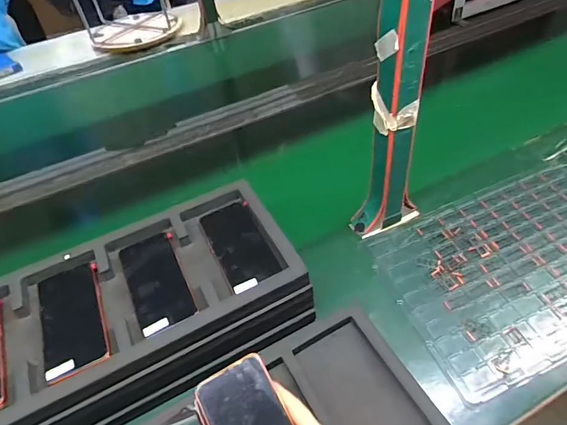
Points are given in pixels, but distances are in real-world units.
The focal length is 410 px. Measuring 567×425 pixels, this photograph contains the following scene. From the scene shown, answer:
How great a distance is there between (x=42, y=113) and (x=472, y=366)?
1694mm

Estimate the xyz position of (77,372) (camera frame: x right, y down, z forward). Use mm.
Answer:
(-245, 192, 499)

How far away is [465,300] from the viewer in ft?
2.020

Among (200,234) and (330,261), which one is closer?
(200,234)

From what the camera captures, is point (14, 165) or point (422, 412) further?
point (14, 165)

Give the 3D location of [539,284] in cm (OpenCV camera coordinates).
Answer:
(40.6, 11.4, 62.5)

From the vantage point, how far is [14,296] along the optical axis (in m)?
0.569

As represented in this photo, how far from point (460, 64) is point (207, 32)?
3.219ft

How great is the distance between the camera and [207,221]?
64.5cm

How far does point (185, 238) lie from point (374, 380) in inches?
13.32

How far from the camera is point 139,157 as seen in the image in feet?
3.237

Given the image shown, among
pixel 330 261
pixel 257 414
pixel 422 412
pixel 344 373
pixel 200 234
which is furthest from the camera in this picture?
pixel 330 261

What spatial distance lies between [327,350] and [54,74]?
4.081 ft

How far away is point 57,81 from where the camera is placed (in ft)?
4.380

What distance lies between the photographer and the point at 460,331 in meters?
0.584

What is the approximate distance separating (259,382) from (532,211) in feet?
1.943

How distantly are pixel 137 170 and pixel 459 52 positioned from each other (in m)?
1.287

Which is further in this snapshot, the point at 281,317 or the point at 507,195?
the point at 507,195

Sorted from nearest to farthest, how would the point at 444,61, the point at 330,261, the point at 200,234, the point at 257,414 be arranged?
the point at 257,414 < the point at 200,234 < the point at 330,261 < the point at 444,61

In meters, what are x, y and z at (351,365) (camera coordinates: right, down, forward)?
(0.096, 0.217, 0.566)

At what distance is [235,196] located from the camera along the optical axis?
26.59 inches

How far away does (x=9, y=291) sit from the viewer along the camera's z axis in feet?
1.890

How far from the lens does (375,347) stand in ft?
1.855
